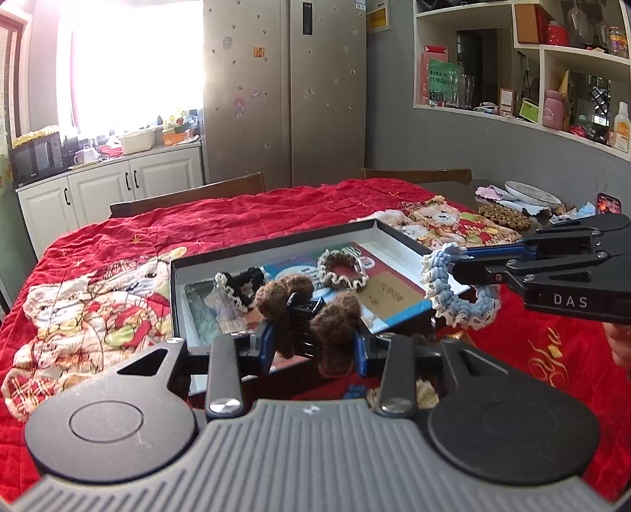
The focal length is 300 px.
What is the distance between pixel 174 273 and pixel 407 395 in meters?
0.342

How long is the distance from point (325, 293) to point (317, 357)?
0.209 m

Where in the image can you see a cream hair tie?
[342, 272]

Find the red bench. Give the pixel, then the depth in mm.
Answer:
[237, 221], 539 mm

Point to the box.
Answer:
[398,232]

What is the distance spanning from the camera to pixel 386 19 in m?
1.248

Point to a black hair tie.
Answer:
[243, 286]

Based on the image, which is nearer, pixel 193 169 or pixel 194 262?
pixel 194 262

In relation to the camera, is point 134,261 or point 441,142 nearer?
point 134,261

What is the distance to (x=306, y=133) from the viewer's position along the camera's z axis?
1.481m

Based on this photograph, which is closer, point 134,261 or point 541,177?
point 134,261

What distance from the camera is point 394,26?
122.8 cm

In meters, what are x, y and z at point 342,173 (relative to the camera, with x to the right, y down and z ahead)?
(0.175, -0.449, 1.663)

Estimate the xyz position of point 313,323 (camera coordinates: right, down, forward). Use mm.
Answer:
(0, 32, 126)

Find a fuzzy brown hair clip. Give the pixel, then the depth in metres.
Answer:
(312,311), 0.132 metres

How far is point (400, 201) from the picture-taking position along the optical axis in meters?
0.646

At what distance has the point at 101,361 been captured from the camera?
9.27 inches

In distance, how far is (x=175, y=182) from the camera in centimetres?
162.8

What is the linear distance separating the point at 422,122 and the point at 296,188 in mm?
948

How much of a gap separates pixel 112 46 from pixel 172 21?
0.483m

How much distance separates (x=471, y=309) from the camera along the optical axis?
168 millimetres

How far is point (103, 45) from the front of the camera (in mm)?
1337
